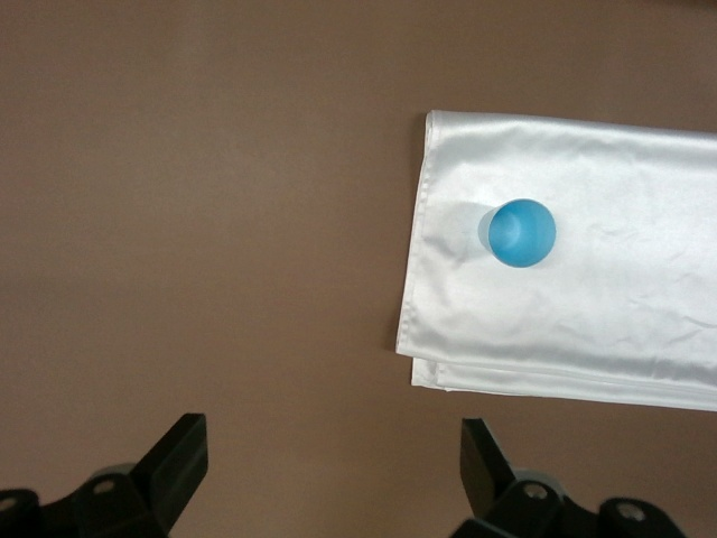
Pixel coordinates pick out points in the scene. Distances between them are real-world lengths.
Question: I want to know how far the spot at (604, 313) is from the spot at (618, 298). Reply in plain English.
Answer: Just about 1.0 inches.

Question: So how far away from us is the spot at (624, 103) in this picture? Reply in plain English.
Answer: Approximately 21.1 inches.

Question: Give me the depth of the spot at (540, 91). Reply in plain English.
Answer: I'd say 21.0 inches.

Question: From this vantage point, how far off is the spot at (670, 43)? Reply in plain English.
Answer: Roughly 20.7 inches.

